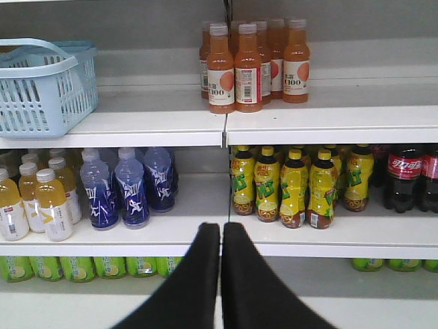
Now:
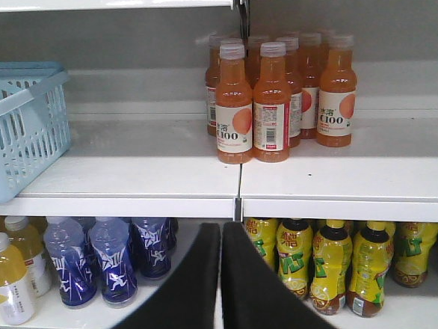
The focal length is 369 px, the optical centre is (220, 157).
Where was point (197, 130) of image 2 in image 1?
[194, 96]
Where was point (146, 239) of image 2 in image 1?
[156, 178]
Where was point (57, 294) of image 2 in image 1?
[88, 222]
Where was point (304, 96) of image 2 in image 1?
[273, 65]
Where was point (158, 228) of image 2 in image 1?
[165, 169]
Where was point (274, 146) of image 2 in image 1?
[250, 100]
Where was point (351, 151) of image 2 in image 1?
[308, 105]
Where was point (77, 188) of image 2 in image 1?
[109, 129]
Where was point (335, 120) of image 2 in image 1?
[295, 82]
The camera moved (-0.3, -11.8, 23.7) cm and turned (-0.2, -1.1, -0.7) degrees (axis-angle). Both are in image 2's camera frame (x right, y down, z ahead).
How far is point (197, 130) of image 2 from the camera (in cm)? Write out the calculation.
In image 1: (194, 96)
Lens distortion: small
Without the rotation = (194, 96) rotated by (0.2, 1.1, 0.7) degrees = (202, 94)
Shift in y = 94 - 130 = -36 px
Pixels from centre = 94 - 157 = -63 px
Depth = (focal length · move down - pixels from centre · move ahead) / shift = (369 · (-11.8) - (-63) · 23.7) / (-36) = (-4354.2 - (-1493.1)) / (-36) = -2861.1 / (-36) = 79.5 cm
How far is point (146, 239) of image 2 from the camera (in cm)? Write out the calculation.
In image 1: (156, 178)
Lens distortion: small
Without the rotation = (156, 178) rotated by (0.2, 1.1, 0.7) degrees = (163, 176)
Shift in y = 176 - 239 = -63 px
Pixels from centre = 176 - 157 = 19 px
Depth = (focal length · move down - pixels from centre · move ahead) / shift = (369 · (-11.8) - 19 · 23.7) / (-63) = (-4354.2 - 450.3) / (-63) = -4804.5 / (-63) = 76.3 cm
